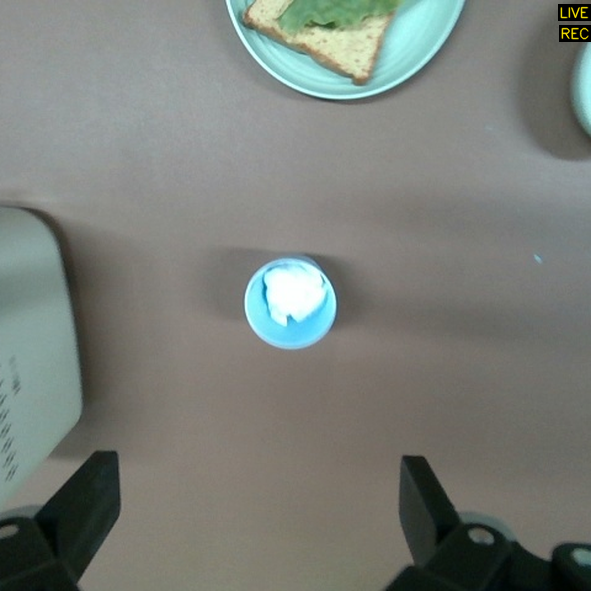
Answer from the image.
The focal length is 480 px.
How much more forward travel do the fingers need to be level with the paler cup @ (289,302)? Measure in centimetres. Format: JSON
{"value_cm": 28.9}
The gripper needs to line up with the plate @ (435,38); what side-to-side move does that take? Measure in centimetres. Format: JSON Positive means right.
{"right_cm": 13.1}
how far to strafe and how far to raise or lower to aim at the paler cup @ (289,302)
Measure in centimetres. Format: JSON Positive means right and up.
{"right_cm": 0.9, "up_cm": 3.6}
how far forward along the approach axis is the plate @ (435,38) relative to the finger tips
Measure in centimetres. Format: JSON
{"value_cm": 25.5}
